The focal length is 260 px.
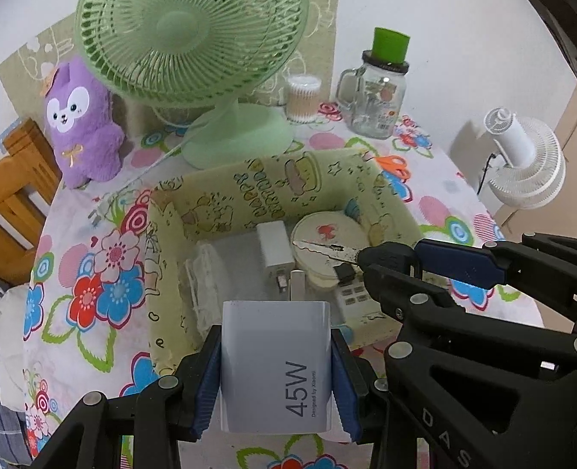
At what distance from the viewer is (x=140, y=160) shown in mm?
371

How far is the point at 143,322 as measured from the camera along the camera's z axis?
0.226 metres

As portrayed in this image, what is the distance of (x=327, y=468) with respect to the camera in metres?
0.156

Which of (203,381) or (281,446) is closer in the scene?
(203,381)

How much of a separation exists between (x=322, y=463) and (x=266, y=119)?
44.4 centimetres

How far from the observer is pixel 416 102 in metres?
0.527

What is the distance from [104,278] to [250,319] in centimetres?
25.3

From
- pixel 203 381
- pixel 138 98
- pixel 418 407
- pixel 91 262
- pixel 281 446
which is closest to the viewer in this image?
pixel 418 407

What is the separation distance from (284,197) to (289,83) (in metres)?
0.246

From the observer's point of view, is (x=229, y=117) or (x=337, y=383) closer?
(x=337, y=383)

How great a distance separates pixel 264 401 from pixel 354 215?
21.0cm

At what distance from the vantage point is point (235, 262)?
25.7 centimetres

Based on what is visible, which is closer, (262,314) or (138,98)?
(262,314)

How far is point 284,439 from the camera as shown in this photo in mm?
172

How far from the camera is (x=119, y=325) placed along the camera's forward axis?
0.724 ft

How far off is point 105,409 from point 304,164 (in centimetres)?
21.9

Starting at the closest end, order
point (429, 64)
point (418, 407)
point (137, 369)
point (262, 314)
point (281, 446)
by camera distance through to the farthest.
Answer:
point (418, 407) → point (262, 314) → point (281, 446) → point (137, 369) → point (429, 64)

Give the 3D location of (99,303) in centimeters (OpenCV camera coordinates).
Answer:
(-21.3, 7.2, 23.3)

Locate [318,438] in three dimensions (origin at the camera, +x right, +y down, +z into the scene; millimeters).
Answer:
(28, 171, 173)

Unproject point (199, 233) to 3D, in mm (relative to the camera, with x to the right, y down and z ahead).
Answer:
(-90, -2, 254)

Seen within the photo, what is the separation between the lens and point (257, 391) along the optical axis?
8.7cm

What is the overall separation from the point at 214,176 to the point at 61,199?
1.155ft

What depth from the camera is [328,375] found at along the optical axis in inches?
3.61
